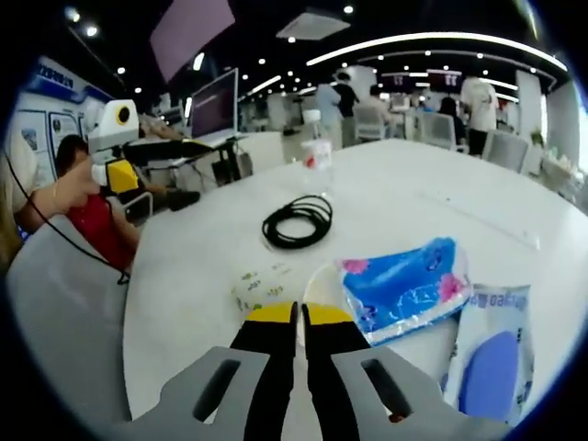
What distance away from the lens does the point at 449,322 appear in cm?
12.5

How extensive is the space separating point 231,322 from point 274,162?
2040 mm

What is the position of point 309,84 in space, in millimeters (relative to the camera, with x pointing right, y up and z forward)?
(288, 3489, 4251)

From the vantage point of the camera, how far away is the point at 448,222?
0.253 metres

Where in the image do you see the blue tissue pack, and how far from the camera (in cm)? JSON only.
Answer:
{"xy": [404, 285], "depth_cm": 15.8}

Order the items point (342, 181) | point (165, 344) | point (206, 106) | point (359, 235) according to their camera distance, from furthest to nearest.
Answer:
point (206, 106), point (342, 181), point (359, 235), point (165, 344)

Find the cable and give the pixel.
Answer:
(297,220)

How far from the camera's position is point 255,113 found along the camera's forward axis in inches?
172.55

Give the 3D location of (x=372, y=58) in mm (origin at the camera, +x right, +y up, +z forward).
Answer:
(1985, 4238, 3622)

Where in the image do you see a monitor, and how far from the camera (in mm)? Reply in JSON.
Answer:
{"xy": [219, 101], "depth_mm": 570}

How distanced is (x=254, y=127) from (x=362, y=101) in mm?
2987

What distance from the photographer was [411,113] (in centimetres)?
257.6

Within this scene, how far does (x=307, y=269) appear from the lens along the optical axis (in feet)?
0.752

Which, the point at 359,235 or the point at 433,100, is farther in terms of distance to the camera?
the point at 433,100

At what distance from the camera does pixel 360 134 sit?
2.728 metres

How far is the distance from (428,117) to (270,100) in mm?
3907

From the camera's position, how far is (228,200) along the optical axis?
1.521ft

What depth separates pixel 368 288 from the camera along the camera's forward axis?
0.154 m

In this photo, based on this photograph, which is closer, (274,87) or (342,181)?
(342,181)

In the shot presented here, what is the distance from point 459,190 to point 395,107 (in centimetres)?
316.8
